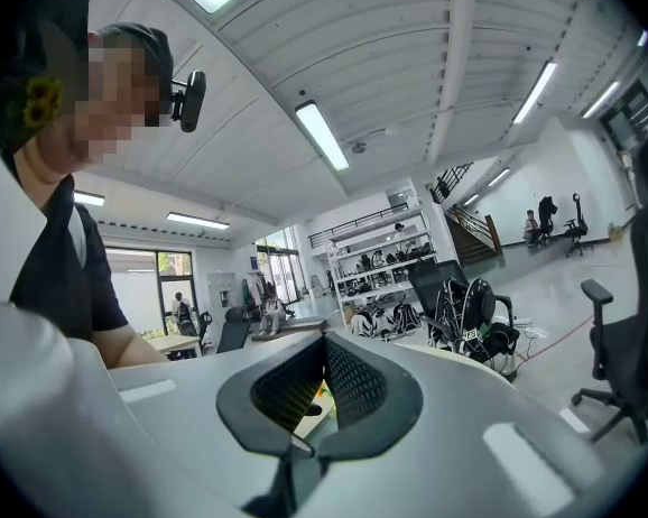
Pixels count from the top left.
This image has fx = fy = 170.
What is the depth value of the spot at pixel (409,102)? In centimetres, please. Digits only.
150.0
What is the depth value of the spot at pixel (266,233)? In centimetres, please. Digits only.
434.1
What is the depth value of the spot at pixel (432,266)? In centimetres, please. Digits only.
127.9
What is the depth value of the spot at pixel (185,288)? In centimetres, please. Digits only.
361.5
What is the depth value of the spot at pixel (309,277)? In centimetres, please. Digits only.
531.5
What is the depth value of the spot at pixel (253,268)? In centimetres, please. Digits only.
515.2
